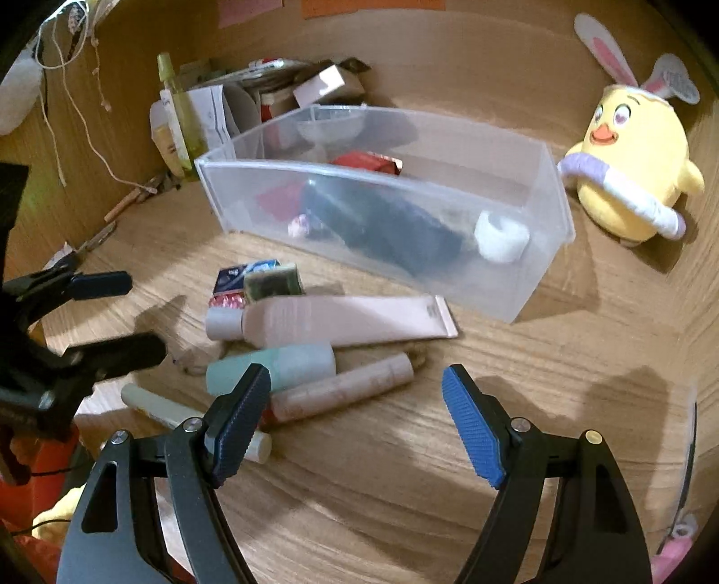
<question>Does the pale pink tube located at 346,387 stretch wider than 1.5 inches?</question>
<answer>No</answer>
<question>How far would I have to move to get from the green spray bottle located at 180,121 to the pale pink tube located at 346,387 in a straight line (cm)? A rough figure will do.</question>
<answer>I get 40 centimetres.</answer>
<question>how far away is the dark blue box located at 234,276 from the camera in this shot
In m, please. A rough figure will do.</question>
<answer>The dark blue box located at 234,276 sits about 0.19 metres away.</answer>
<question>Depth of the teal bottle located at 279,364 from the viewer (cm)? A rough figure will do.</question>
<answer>About 13 centimetres.</answer>
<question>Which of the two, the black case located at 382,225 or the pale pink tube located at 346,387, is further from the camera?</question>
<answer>The black case is the more distant one.</answer>
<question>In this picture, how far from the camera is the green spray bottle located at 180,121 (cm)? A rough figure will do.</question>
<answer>It's roughly 27 centimetres from the lens.</answer>
